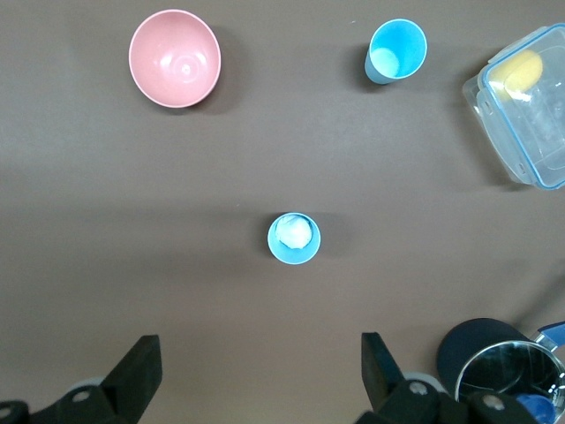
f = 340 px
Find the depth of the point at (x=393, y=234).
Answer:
572 millimeters
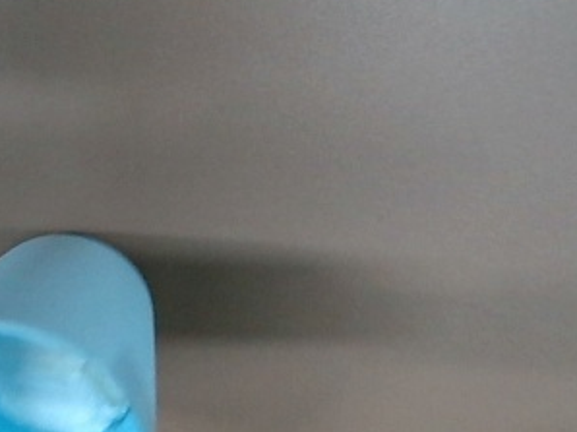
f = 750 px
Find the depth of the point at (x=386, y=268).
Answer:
249 millimeters
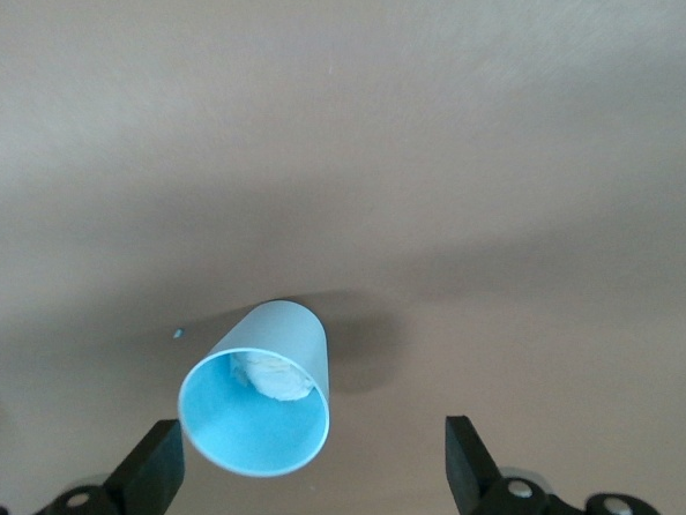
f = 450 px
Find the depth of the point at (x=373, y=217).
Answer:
271 millimeters
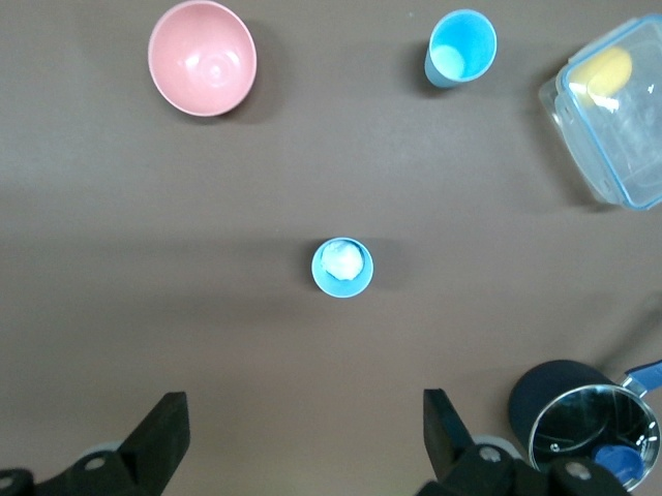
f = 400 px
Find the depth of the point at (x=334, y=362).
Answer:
607 millimeters
